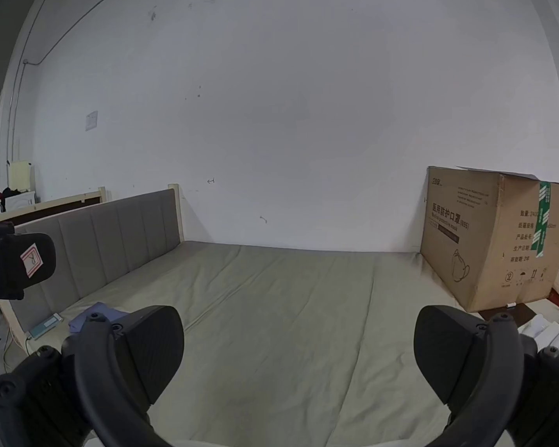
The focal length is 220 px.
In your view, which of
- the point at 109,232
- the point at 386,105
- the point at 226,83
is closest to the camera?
the point at 109,232

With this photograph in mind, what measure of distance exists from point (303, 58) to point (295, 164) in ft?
2.010

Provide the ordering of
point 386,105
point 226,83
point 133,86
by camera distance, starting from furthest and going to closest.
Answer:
point 133,86 → point 226,83 → point 386,105

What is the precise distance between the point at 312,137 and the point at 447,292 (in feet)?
3.255

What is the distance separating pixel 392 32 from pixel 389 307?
1.392m

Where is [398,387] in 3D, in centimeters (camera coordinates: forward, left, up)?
(37.7, -26.5, -39.2)

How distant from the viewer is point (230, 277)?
95.5 centimetres

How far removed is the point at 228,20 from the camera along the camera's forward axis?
1.002 m

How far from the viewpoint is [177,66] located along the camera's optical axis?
3.805 feet

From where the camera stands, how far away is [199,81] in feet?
3.794

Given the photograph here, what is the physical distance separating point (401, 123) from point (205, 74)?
3.930 ft

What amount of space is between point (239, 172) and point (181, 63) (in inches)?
35.49

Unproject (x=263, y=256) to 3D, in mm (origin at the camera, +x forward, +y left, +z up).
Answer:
(1181, 89, -176)

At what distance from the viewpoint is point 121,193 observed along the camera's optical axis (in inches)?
60.15

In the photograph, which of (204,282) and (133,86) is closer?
(204,282)

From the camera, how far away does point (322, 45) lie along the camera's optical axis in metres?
0.941

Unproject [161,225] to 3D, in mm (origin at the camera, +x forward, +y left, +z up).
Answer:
(1214, 701, -21)

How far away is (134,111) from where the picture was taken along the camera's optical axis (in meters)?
1.321

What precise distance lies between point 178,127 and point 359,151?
112.9 cm

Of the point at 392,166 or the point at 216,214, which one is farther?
the point at 216,214

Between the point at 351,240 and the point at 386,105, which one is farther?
the point at 351,240

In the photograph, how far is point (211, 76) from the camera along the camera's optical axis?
1.133 metres

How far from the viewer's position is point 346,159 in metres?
1.093
